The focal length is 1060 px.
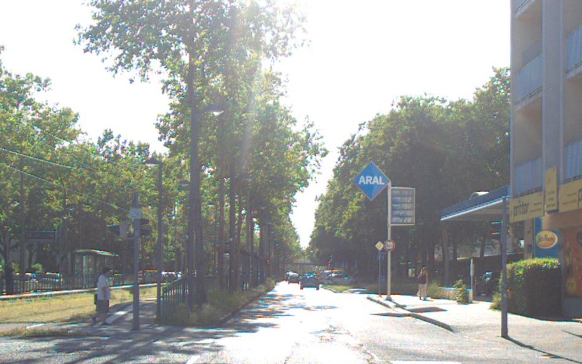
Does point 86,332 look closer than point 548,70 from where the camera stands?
Yes

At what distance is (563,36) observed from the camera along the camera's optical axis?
3091cm

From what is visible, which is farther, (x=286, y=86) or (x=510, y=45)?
(x=286, y=86)

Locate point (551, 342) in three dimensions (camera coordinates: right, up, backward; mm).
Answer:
(6136, -3591, -24760)

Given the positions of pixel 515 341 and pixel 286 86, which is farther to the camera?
pixel 286 86

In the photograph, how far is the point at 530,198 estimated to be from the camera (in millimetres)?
33627

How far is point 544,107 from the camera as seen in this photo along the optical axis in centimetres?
3262

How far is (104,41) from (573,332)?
1760cm

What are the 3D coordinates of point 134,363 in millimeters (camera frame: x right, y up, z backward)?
(-2478, -2732, -16790)

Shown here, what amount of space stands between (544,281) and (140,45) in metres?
15.5

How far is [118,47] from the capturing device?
36.3 metres

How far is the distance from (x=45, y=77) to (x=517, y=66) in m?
32.8

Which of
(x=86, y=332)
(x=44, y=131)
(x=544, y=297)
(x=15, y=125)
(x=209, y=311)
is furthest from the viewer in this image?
(x=44, y=131)

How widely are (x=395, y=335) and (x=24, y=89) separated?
97.1 ft

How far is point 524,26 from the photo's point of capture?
36.9 m

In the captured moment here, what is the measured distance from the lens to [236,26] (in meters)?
34.3

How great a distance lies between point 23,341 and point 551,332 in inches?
528

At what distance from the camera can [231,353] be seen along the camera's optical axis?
19302mm

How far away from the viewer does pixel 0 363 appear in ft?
54.3

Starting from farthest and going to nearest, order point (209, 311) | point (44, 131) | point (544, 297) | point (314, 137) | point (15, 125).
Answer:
point (314, 137)
point (44, 131)
point (15, 125)
point (544, 297)
point (209, 311)

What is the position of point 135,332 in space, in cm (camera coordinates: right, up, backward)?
(-369, -340, -2515)

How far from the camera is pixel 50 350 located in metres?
19.2

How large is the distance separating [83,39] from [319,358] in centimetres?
1958
